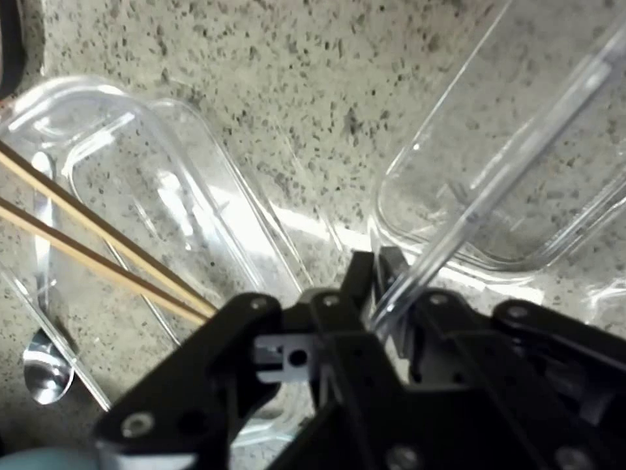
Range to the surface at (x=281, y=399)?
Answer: 12.2cm
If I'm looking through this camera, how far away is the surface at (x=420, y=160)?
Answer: 23.7cm
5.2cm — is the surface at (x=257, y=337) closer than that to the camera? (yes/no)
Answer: no
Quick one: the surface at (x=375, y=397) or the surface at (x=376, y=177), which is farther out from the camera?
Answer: the surface at (x=376, y=177)
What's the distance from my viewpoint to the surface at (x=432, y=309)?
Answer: 12.8cm
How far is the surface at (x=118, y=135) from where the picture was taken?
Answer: 26.0cm
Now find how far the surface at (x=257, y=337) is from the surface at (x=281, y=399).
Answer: 2.1cm
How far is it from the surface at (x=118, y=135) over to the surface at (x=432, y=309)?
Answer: 20.6cm
